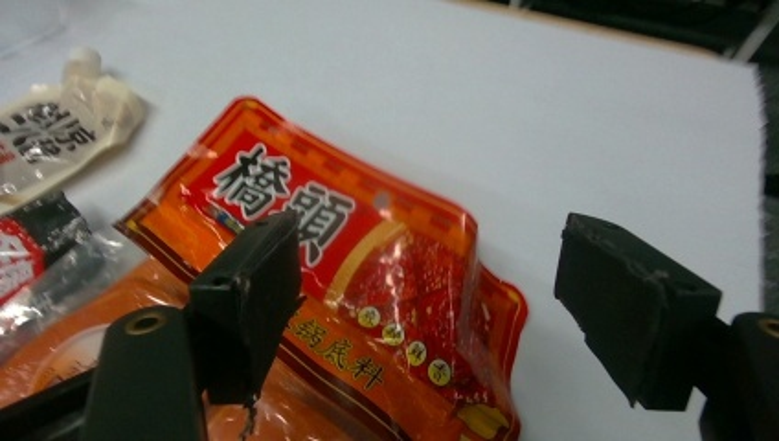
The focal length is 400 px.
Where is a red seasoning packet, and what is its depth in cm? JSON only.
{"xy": [401, 340], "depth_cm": 14.2}
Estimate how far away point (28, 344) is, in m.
0.135
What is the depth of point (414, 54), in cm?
28.9
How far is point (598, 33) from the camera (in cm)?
29.9
